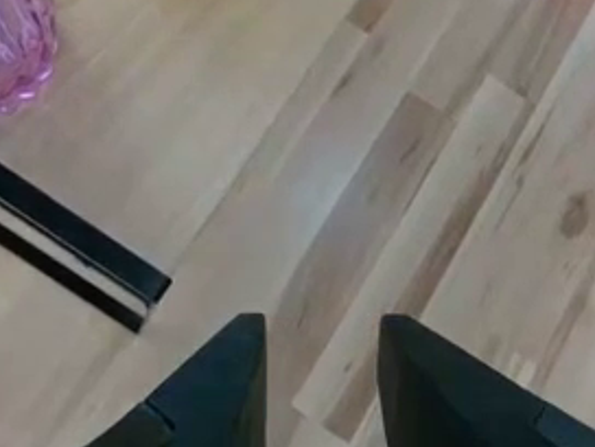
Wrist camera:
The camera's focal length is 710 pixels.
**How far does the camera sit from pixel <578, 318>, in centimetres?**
It's roughly 50.4 centimetres from the lens.

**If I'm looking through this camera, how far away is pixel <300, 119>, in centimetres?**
Close to 48.7 centimetres.

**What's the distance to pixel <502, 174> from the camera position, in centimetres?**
It's about 51.4 centimetres away.

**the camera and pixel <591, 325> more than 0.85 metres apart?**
Nope.

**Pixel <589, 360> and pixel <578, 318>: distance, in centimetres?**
It comes to 2.9 centimetres.

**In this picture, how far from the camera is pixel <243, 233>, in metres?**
Close to 0.461 metres.

